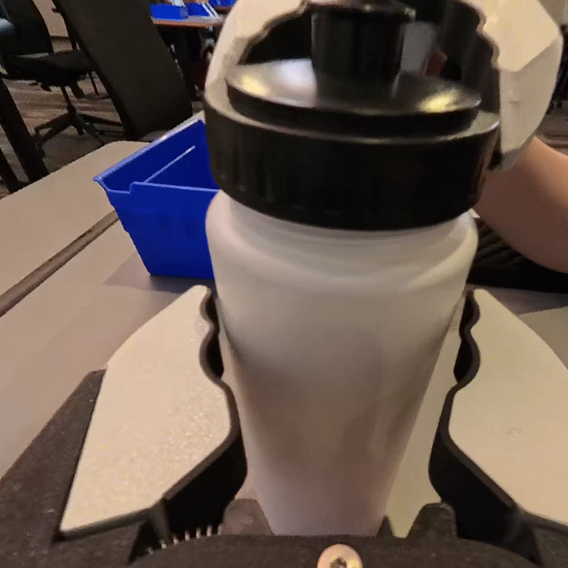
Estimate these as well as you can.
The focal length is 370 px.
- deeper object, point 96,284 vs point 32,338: point 96,284
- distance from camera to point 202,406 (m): 0.08
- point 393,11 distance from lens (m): 0.07
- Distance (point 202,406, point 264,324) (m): 0.02
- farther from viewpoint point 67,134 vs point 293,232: point 67,134
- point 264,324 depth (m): 0.09
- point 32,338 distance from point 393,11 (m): 0.37
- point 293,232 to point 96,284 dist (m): 0.37
